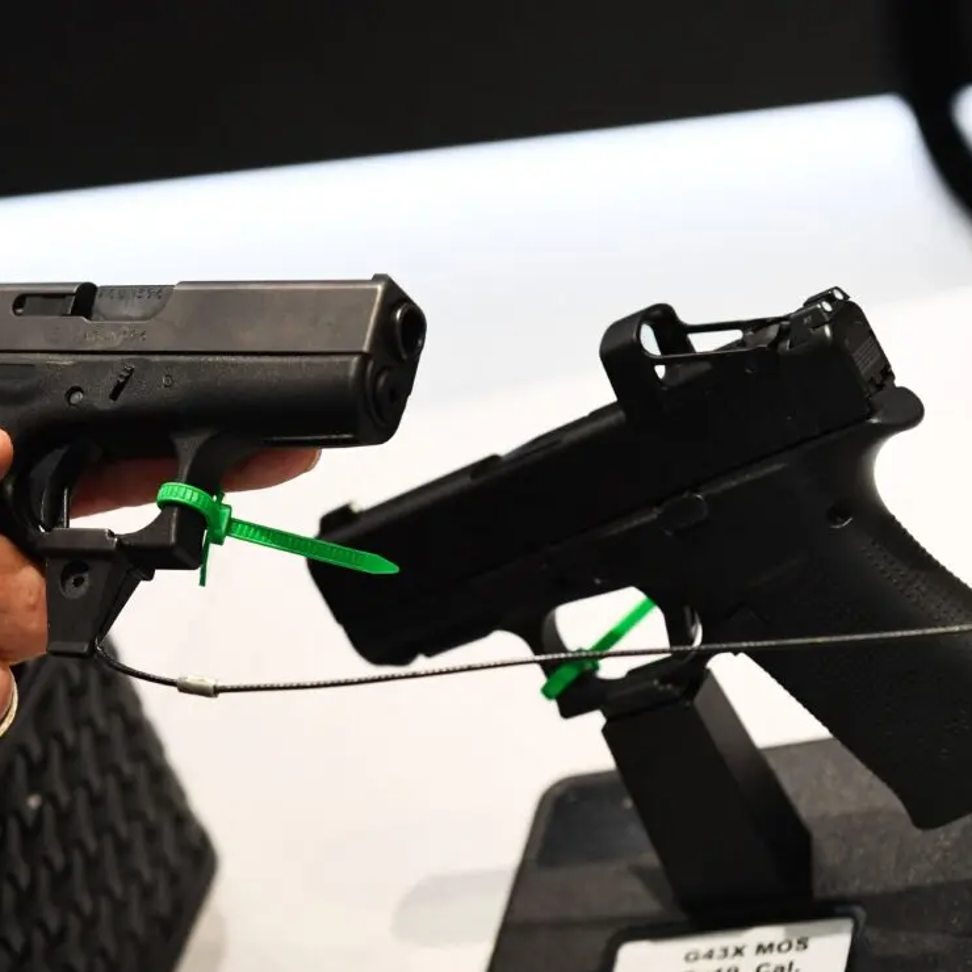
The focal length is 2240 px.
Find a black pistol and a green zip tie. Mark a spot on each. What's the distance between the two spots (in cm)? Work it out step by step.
Black pistol: pixel (129, 399), depth ~ 57.1 cm
Green zip tie: pixel (263, 532), depth ~ 56.6 cm
Difference in the image plane ~ 4.8 cm
Depth difference = 57.1 - 56.6 = 0.5 cm
Distance = sqrt(difference in the image plane**2 + depth difference**2) = sqrt(4.8**2 + 0.5**2) = 4.8 cm
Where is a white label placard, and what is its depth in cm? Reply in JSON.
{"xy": [732, 960], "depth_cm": 62.6}
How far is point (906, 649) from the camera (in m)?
0.582
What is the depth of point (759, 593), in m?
0.597
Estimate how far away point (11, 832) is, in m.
0.670
